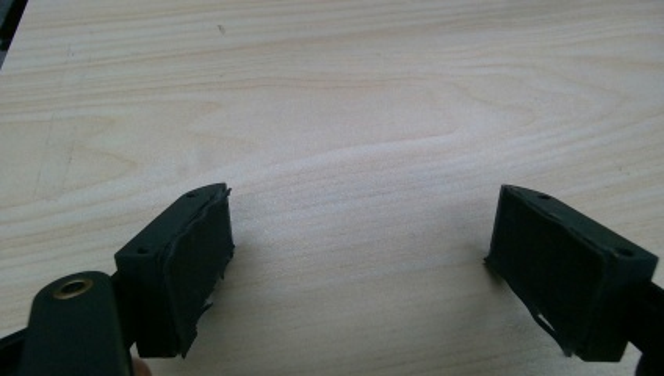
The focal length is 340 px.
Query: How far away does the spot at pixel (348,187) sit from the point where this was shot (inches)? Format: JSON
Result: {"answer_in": 5.4}
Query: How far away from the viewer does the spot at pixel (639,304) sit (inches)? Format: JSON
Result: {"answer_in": 2.5}
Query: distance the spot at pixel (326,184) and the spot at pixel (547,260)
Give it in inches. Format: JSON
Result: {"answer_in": 3.2}
